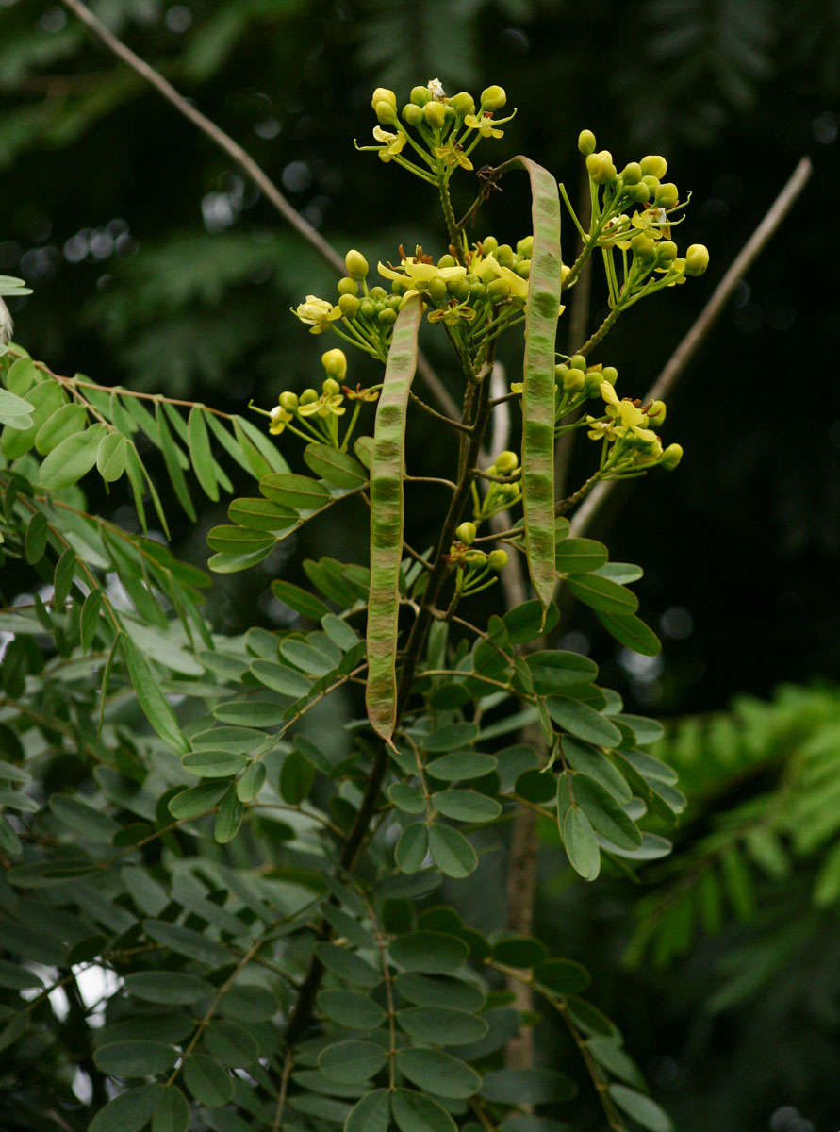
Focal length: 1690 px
### Could you tell me the width of the flower cluster at (633, 225)? Report lengths in inches.
2.0 in

### wondering how long the seed pod at (389, 520) is
Report lengths in inches.
5.8 in

### Guess how far the long flat seed pod at (540, 383) is from the lens. Report lengths in inches.
22.2 in

### Looking at this picture, how long is the long flat seed pod at (540, 383)? Report lengths in inches.
5.8 in

